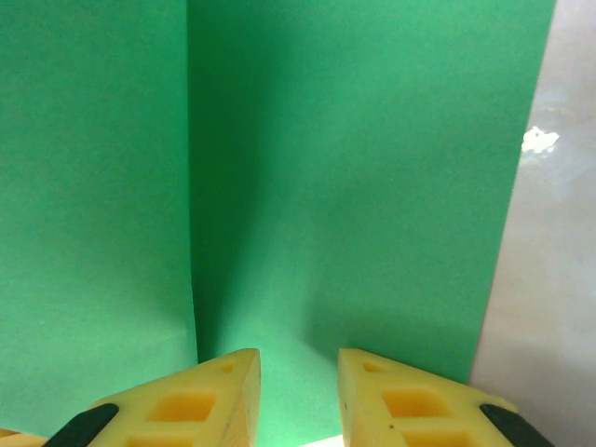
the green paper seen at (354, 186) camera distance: 82 millimeters
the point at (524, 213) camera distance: 62 millimeters
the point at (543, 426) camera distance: 66 millimeters
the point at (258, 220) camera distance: 102 millimeters
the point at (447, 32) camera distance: 64 millimeters
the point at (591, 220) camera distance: 56 millimeters
